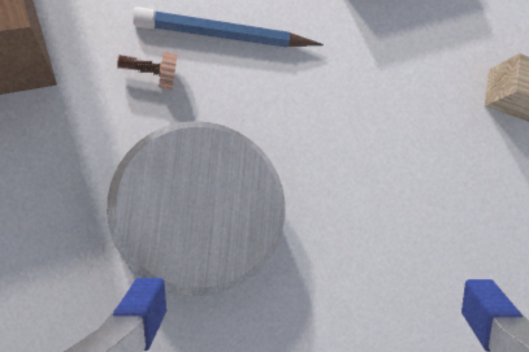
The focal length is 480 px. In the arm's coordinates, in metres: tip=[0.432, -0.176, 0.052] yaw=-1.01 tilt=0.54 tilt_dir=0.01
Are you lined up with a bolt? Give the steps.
Bolt: at (152, 68)
Going straight down, the gripper lands at: (245, 282)
Gap right in the picture: about -0.056 m
Gap up in the picture: about 0.113 m
Picture right, in the arm's axes = (cos(yaw), sin(yaw)) = (cos(-1.01), sin(-1.01)) = (0.532, -0.847)
Picture up, in the arm's axes = (-sin(yaw), cos(yaw)) = (0.847, 0.532)
Move = gap right * picture right + gap up * picture up = -0.056 * (0.532, -0.847) + 0.113 * (0.847, 0.532) = (0.066, 0.108) m
New position = tip + move = (0.432, -0.176) + (0.066, 0.108) = (0.498, -0.068) m
Length of the move = sqrt(0.066^2 + 0.108^2) = 0.127 m
Lined up (within 0.02 m)? 0.127 >= 0.02, so no
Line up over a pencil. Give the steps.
Pencil: at (217, 29)
Going straight down, the gripper lands at: (245, 282)
Gap right in the picture: about -0.022 m
Gap up in the picture: about 0.141 m
Picture right, in the arm's axes = (cos(yaw), sin(yaw)) = (cos(-1.01), sin(-1.01)) = (0.532, -0.847)
Picture up, in the arm's axes = (-sin(yaw), cos(yaw)) = (0.847, 0.532)
Move = gap right * picture right + gap up * picture up = -0.022 * (0.532, -0.847) + 0.141 * (0.847, 0.532) = (0.108, 0.094) m
New position = tip + move = (0.432, -0.176) + (0.108, 0.094) = (0.540, -0.082) m
Length of the move = sqrt(0.108^2 + 0.094^2) = 0.143 m
Lined up before the move (within 0.02 m)? 0.143 >= 0.02, so no
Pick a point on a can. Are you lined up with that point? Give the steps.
Can: at (196, 208)
Going straight down, the gripper lands at: (245, 282)
Gap right in the picture: about -0.032 m
Gap up in the picture: about 0.037 m
Picture right, in the arm's axes = (cos(yaw), sin(yaw)) = (cos(-1.01), sin(-1.01)) = (0.532, -0.847)
Picture up, in the arm's axes = (-sin(yaw), cos(yaw)) = (0.847, 0.532)
Move = gap right * picture right + gap up * picture up = -0.032 * (0.532, -0.847) + 0.037 * (0.847, 0.532) = (0.014, 0.047) m
New position = tip + move = (0.432, -0.176) + (0.014, 0.047) = (0.446, -0.129) m
Length of the move = sqrt(0.014^2 + 0.047^2) = 0.049 m
Lined up (within 0.02 m)? 0.049 >= 0.02, so no
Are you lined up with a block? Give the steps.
Block: at (525, 88)
Going straight down, the gripper lands at: (245, 282)
Gap right in the picture: about 0.173 m
Gap up in the picture: about 0.124 m
Picture right, in the arm's axes = (cos(yaw), sin(yaw)) = (cos(-1.01), sin(-1.01)) = (0.532, -0.847)
Picture up, in the arm's axes = (-sin(yaw), cos(yaw)) = (0.847, 0.532)
Move = gap right * picture right + gap up * picture up = 0.173 * (0.532, -0.847) + 0.124 * (0.847, 0.532) = (0.197, -0.081) m
New position = tip + move = (0.432, -0.176) + (0.197, -0.081) = (0.629, -0.257) m
Length of the move = sqrt(0.197^2 + (-0.081)^2) = 0.213 m
Lined up (within 0.02 m)? 0.213 >= 0.02, so no
